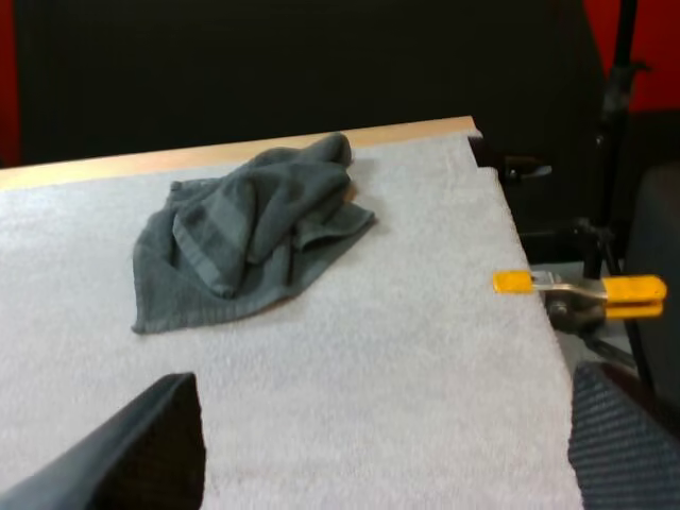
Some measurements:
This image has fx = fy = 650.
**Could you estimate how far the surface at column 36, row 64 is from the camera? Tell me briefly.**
From the lens, the surface at column 36, row 64 is about 1.30 metres away.

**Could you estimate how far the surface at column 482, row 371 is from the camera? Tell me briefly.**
From the lens, the surface at column 482, row 371 is about 0.52 metres away.

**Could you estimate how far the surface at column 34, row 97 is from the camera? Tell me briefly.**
From the lens, the surface at column 34, row 97 is about 1.34 metres away.

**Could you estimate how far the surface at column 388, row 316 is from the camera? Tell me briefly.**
From the lens, the surface at column 388, row 316 is about 0.58 metres away.

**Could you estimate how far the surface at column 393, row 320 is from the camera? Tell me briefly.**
From the lens, the surface at column 393, row 320 is about 0.58 metres away.

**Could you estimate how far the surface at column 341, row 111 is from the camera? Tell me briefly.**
From the lens, the surface at column 341, row 111 is about 1.31 metres away.

